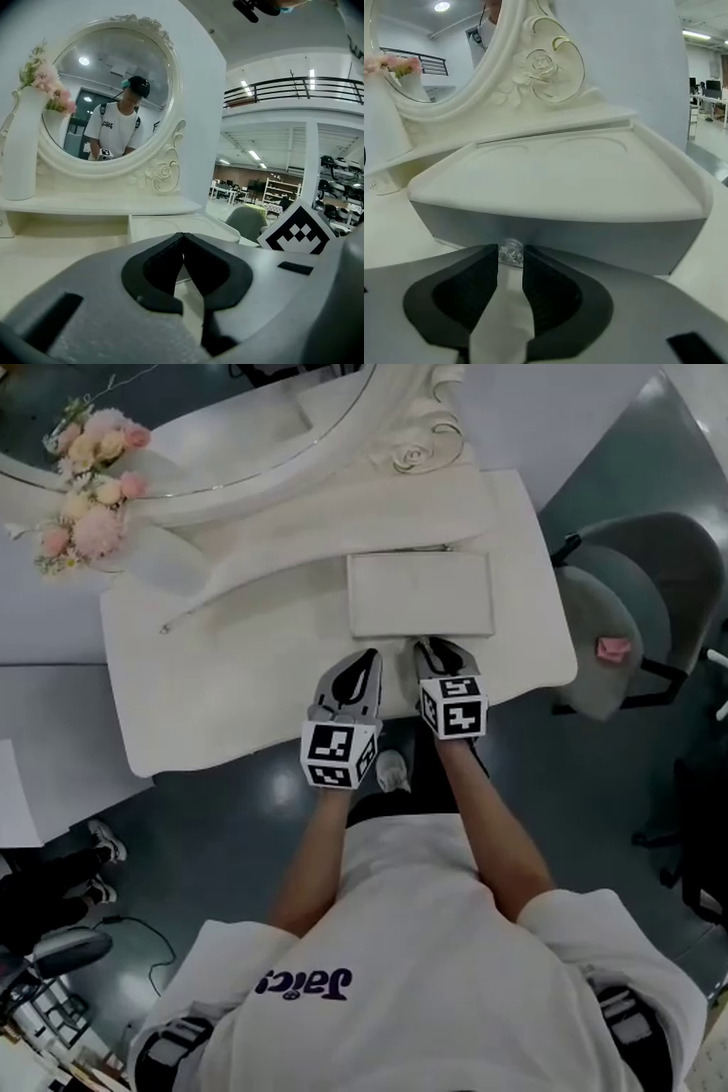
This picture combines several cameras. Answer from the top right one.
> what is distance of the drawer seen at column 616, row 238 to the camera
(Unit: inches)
3.4 inches.
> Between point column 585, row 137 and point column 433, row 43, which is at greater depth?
Point column 433, row 43.
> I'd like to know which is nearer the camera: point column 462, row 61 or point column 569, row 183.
Point column 569, row 183.
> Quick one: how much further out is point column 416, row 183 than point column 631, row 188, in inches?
1.4 inches.
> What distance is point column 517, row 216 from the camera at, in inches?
3.6 inches.
